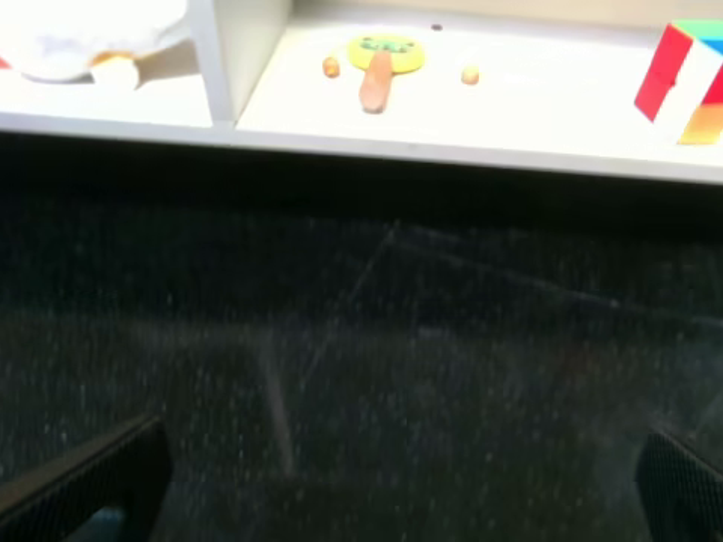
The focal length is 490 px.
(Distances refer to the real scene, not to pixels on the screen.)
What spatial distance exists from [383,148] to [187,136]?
0.329ft

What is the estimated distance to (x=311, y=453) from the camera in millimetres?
230

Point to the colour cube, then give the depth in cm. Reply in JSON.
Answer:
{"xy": [716, 79], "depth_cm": 23.1}

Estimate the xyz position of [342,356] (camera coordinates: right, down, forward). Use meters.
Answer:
(-0.010, 0.046, 0.268)

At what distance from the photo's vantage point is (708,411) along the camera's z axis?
0.242 metres

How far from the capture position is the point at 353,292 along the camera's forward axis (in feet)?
0.985

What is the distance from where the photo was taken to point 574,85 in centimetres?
30.4

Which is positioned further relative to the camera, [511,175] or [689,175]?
[511,175]

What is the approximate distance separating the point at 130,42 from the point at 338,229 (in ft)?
0.510

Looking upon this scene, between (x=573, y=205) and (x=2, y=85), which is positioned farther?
(x=573, y=205)

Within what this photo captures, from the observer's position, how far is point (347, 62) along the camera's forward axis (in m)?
0.312

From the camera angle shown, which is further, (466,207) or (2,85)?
(466,207)

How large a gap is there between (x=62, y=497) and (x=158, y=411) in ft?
0.617

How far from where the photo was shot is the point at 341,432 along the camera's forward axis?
0.778ft

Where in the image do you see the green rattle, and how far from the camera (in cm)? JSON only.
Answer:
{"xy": [375, 63], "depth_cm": 30.1}

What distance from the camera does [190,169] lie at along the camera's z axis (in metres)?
0.385

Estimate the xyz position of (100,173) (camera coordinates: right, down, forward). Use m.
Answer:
(-0.191, -0.072, 0.380)

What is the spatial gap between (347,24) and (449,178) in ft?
0.433

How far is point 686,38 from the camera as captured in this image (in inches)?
9.62
